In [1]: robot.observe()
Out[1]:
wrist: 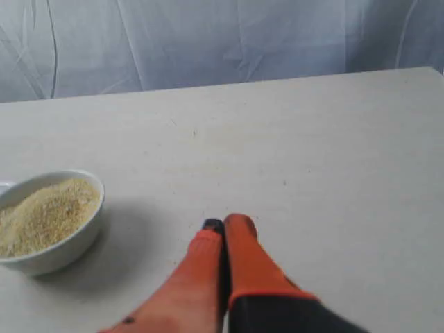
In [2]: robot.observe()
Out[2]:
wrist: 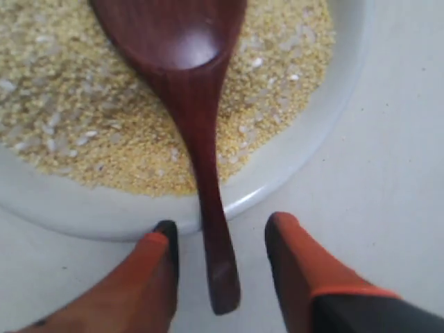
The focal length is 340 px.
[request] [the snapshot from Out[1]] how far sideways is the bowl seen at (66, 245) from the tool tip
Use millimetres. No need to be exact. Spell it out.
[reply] left: one hundred forty-two millimetres
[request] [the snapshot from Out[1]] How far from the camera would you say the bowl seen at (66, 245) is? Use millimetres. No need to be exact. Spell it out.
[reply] three hundred seventeen millimetres
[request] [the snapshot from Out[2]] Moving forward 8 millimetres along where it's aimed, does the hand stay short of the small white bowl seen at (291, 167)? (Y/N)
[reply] Y
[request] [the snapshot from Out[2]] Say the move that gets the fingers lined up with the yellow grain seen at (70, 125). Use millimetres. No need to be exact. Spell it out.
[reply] left: forty-seven millimetres; up: forty-five millimetres
